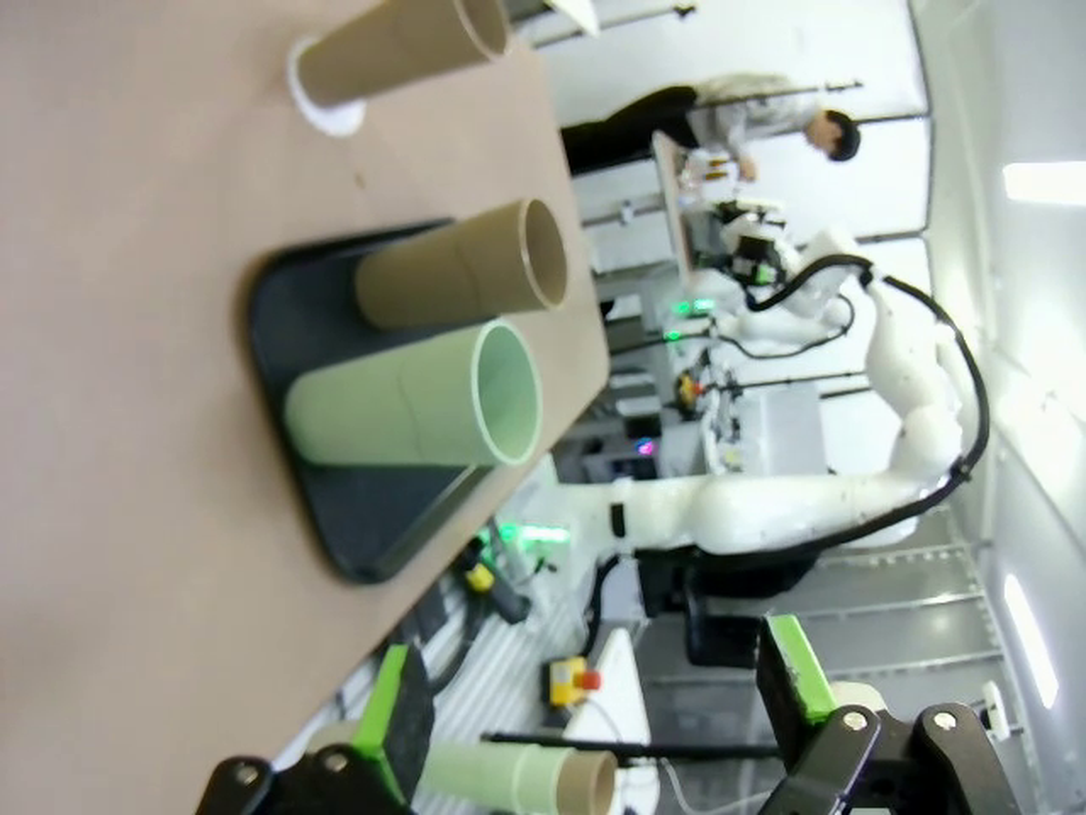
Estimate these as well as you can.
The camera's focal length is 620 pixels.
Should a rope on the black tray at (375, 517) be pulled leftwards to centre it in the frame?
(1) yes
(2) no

(2)

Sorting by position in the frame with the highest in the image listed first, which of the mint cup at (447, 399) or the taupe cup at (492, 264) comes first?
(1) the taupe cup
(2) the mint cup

(1)

